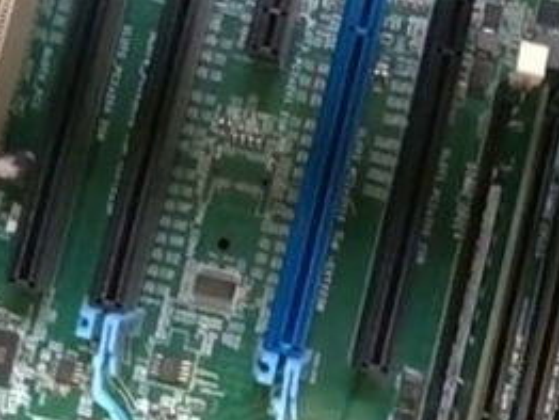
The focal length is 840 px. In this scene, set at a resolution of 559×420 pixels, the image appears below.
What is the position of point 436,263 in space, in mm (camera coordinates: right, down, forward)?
(37, 13, 199)

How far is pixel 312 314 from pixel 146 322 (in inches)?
1.55

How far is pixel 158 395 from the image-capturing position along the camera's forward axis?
0.667ft

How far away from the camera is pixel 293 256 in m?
0.191

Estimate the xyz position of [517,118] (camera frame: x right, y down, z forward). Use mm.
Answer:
(56, -22, 195)

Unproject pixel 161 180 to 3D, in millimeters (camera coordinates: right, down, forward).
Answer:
(-27, -7, 197)

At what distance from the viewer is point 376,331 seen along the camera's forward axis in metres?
0.192

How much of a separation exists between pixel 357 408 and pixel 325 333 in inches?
0.75

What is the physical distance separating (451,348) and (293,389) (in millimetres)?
40

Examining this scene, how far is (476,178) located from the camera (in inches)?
7.78

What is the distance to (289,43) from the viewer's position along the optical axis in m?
0.197

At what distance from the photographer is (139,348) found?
0.204 meters

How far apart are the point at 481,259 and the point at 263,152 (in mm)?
57

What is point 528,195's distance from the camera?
0.642ft

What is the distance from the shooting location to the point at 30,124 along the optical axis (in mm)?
203

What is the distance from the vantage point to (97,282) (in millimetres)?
193

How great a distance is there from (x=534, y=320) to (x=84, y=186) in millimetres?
111

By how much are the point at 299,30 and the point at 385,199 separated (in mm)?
45
